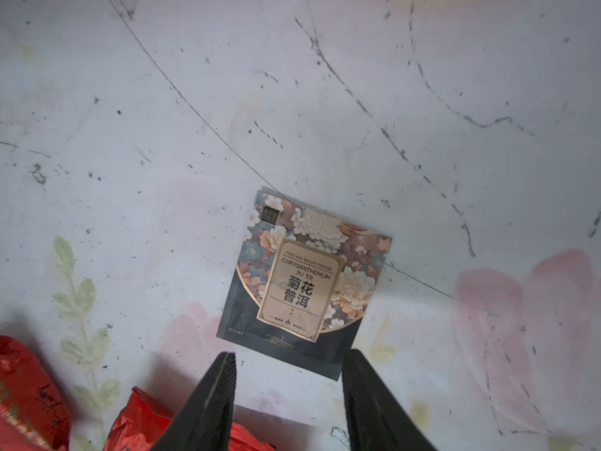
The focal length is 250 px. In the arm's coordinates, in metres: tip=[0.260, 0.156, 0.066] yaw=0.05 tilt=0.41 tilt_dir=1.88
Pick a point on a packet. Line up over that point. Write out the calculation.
Packet: at (311, 260)
Where the gripper would land: (298, 304)
Error right in the image ≈ 0.007 m
Error up in the image ≈ 0.026 m
Image right, in the arm's axes = (cos(yaw), sin(yaw)) = (cos(0.05), sin(0.05)) = (0.999, 0.050)
Image up, in the arm's axes = (-sin(yaw), cos(yaw)) = (-0.050, 0.999)
Move = error right · image right + error up · image up = 0.007 · (0.999, 0.050) + 0.026 · (-0.050, 0.999) = (0.006, 0.026) m
New position = tip + move = (0.260, 0.156) + (0.006, 0.026) = (0.266, 0.182) m
Distance to move = √(0.006² + 0.026²) = 0.027 m
Lined up before the move (within 0.02 m)? 0.027 ≥ 0.02, so no
